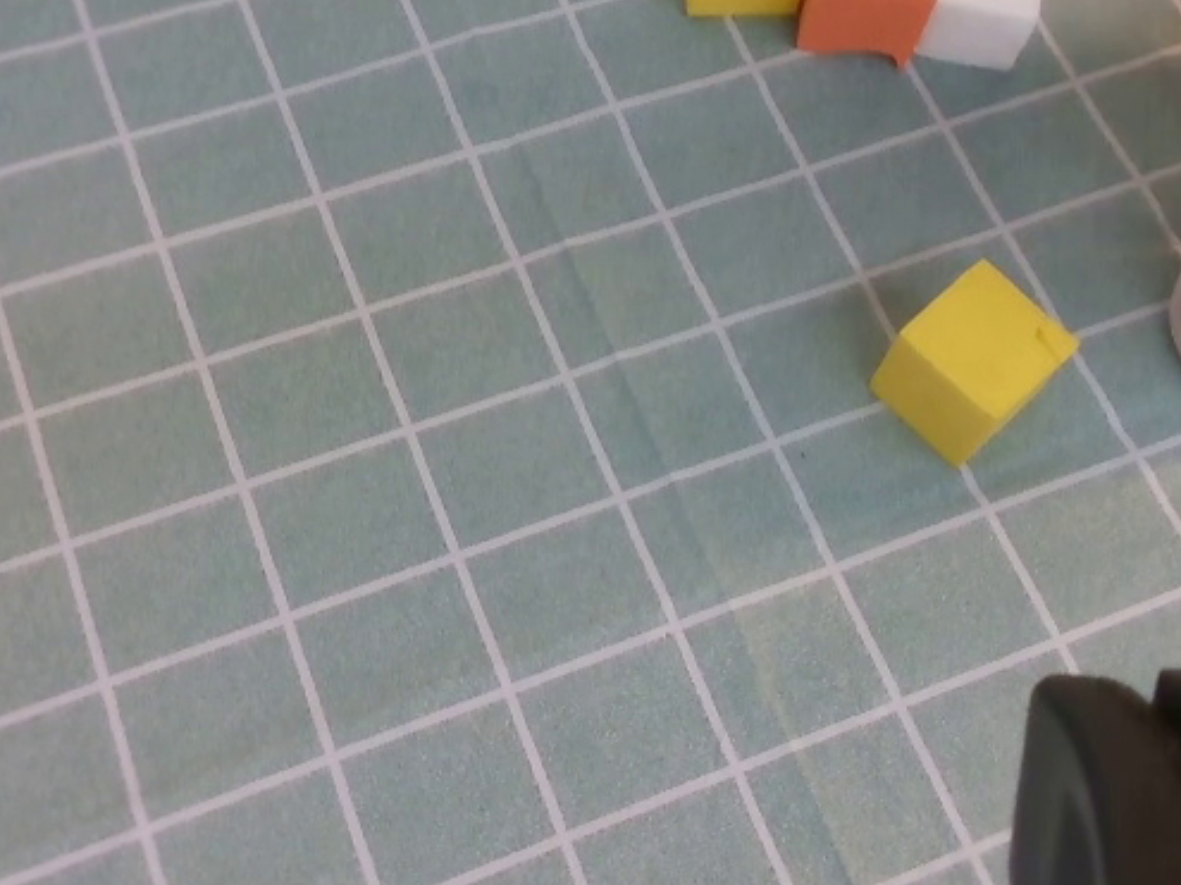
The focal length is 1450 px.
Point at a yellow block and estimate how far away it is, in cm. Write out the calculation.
Location: (979, 351)
Edges: (912, 425), (1027, 298)
Apparent size = √((1027 − 912)² + (425 − 298)²) = 171 px
True size ≈ 4.6 cm
Distance from the camera = focal length × true size / apparent size = 1450 × 4.6 / 171 = 39.0 cm
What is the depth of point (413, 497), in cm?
40.1
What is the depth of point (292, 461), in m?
0.405
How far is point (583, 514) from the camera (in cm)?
40.0
